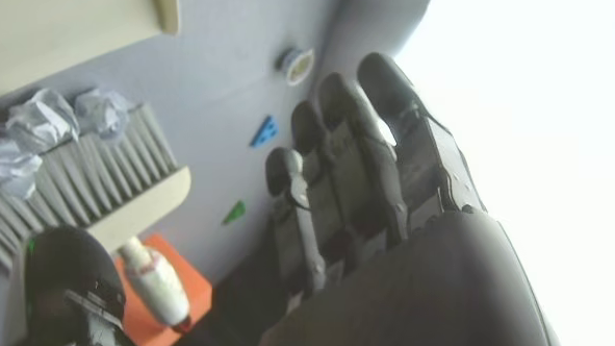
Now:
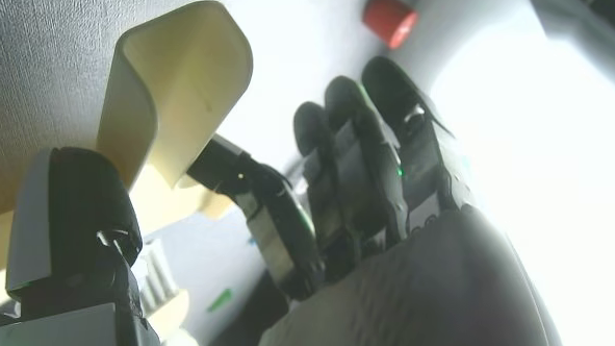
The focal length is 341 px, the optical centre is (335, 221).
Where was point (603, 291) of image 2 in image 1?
[605, 173]
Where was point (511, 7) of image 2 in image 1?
out of view
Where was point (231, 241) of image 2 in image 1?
[232, 138]
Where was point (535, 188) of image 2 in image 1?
[533, 59]
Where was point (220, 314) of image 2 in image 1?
[236, 231]
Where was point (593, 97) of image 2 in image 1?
out of view
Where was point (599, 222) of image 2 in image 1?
[600, 91]
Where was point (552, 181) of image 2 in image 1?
[549, 49]
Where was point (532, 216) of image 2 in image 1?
[531, 94]
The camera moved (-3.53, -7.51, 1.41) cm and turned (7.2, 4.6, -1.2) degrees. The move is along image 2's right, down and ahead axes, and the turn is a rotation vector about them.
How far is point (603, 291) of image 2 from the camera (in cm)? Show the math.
In image 1: (605, 173)
Lens distortion: small
With the camera's turn undone = (605, 173) rotated by (-7.2, -4.6, 1.2) degrees = (561, 223)
Parallax in y = 223 − 291 = -68 px
Pixels from centre = 223 − 221 = 2 px
Depth = (focal length × move down − pixels from centre × move ahead) / parallax = (341 × (-7.51) − 2 × 1.41) / (-68) = (-2560.91 − 2.82) / (-68) = -2563.73 / (-68) = 37.7 cm
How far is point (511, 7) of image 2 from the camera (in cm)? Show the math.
In image 1: out of view, so can't triangulate
Depth ≈ 25.9 cm
